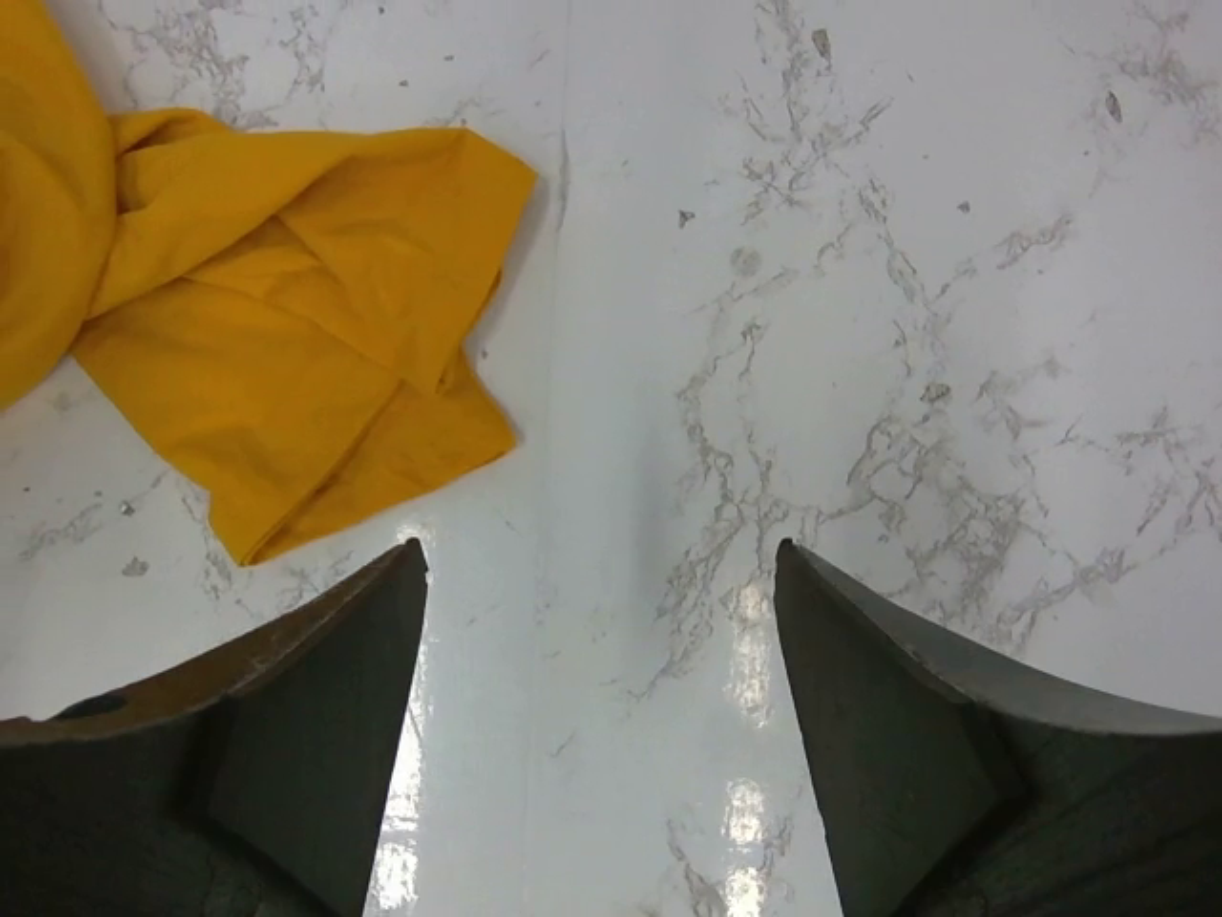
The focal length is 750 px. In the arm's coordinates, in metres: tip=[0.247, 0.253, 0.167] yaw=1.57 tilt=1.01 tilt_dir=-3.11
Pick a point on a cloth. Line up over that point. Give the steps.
Cloth: at (270, 295)
Going straight down, the gripper lands at: (619, 566)
Error right in the picture ~ -0.143 m
Error up in the picture ~ 0.112 m
Picture right, in the arm's axes = (cos(yaw), sin(yaw)) = (cos(1.57), sin(1.57)) = (0.001, 1.000)
Picture up, in the arm's axes = (-sin(yaw), cos(yaw)) = (-1.000, 0.001)
Move = error right * picture right + error up * picture up = -0.143 * (0.001, 1.000) + 0.112 * (-1.000, 0.001) = (-0.112, -0.143) m
Goal = tip + move = (0.247, 0.253) + (-0.112, -0.143) = (0.135, 0.110) m
Distance to move = sqrt((-0.112)**2 + (-0.143)**2) = 0.182 m
Already lined up (within 0.02 m)? 0.182 >= 0.02, so no
